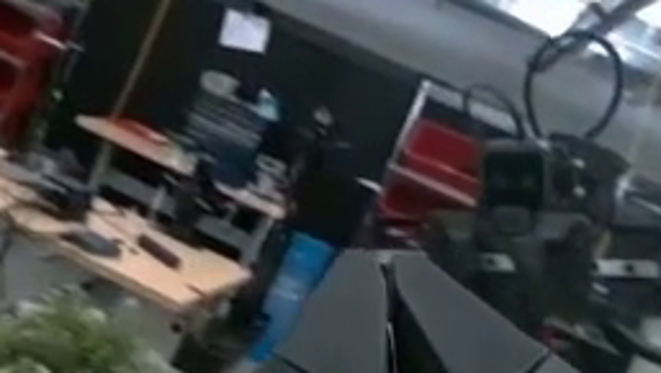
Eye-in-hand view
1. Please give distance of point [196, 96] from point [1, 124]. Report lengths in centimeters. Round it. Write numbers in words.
one hundred twenty-five centimetres
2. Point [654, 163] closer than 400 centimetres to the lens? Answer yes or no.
no
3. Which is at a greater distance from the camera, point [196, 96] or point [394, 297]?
point [196, 96]
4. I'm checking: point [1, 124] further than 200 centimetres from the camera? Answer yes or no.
yes
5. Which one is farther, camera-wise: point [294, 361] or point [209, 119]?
point [209, 119]
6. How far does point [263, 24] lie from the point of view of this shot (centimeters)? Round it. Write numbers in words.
five hundred eighteen centimetres
